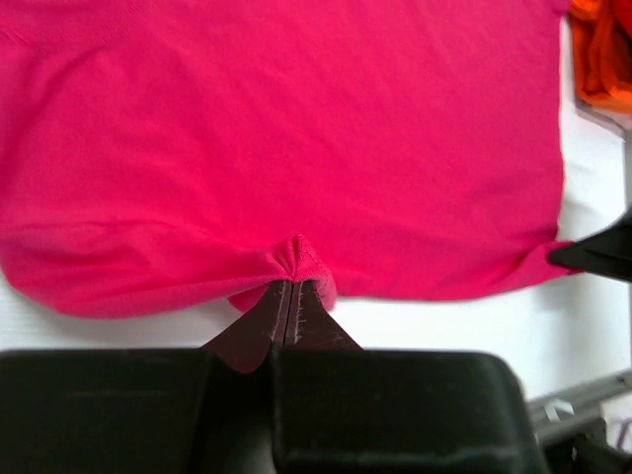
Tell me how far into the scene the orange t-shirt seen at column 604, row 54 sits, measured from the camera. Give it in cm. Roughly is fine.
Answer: 54 centimeters
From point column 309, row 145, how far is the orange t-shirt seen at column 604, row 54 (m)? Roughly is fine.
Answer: 0.52 meters
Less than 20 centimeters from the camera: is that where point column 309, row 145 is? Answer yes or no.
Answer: no
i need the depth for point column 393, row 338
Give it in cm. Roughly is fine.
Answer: 34 centimeters
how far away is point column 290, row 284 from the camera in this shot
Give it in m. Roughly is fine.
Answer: 0.13 meters
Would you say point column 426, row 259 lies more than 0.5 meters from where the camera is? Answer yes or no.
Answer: no
